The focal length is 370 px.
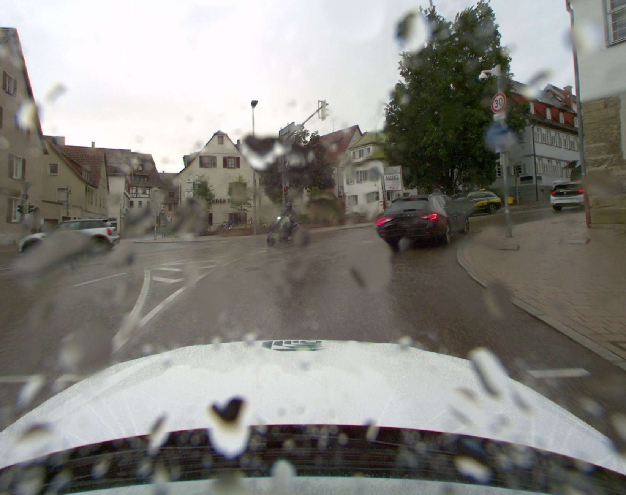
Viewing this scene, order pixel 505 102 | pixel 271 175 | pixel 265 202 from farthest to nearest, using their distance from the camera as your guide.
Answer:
pixel 265 202
pixel 271 175
pixel 505 102

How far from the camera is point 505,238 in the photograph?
10695 millimetres

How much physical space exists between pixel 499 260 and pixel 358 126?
2354 inches

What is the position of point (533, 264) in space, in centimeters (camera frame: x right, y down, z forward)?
(406, 28, 726)

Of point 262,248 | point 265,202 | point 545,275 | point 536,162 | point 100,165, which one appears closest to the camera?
point 545,275

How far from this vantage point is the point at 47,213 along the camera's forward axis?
101 feet

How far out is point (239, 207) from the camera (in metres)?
39.6

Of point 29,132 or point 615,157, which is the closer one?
point 615,157

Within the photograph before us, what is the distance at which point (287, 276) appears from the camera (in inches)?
296

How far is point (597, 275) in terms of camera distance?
6.34 m

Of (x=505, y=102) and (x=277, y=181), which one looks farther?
(x=277, y=181)

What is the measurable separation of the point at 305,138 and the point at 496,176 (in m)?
17.8

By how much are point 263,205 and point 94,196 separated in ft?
73.2

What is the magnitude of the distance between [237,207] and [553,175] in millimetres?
30769

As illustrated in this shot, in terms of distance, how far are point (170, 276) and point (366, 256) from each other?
4.72 metres

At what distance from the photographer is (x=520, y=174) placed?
3546cm

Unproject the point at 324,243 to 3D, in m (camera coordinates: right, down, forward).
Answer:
(0.36, -0.18, 13.27)

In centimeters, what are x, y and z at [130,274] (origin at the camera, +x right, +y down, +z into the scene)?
(-426, 62, 842)

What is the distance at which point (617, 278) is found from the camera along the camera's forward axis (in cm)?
604

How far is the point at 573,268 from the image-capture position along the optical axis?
6.81m

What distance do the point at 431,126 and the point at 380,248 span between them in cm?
2215

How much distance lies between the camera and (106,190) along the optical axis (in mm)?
52609
